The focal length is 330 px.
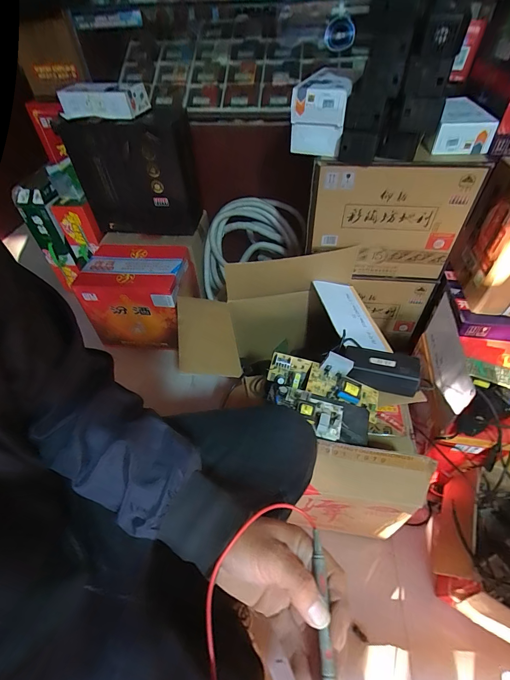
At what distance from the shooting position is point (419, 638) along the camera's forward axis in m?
0.66

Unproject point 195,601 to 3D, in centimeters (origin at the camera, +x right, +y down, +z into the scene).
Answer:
(-8.2, 36.2, 45.2)

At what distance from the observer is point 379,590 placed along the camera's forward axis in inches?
28.55

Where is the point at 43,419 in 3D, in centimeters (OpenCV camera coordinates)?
(-20.7, 7.8, 31.9)

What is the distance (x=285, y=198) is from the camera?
1207 millimetres

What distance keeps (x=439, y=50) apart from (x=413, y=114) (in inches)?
3.85

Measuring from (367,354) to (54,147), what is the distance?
4.241 ft

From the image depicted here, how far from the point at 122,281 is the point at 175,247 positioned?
22.8 centimetres

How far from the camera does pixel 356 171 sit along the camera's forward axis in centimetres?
72.4

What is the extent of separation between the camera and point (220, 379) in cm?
111.0

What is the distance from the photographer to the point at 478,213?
82.4 cm

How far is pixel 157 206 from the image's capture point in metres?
1.09

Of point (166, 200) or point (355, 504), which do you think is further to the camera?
point (166, 200)

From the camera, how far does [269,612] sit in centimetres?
30.3

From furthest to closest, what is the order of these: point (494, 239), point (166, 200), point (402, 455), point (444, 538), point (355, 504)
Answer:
point (166, 200)
point (494, 239)
point (444, 538)
point (355, 504)
point (402, 455)

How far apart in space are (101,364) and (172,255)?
0.82 meters

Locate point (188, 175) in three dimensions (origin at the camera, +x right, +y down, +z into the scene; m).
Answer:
(-0.212, -0.520, 1.034)

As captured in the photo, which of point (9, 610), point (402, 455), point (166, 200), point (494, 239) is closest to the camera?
point (9, 610)

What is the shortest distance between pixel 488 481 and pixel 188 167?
1153 mm

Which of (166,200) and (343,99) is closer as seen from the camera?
(343,99)

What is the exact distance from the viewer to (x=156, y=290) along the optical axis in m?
0.98

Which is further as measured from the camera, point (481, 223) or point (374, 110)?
point (481, 223)

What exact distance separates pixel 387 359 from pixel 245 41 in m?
1.08
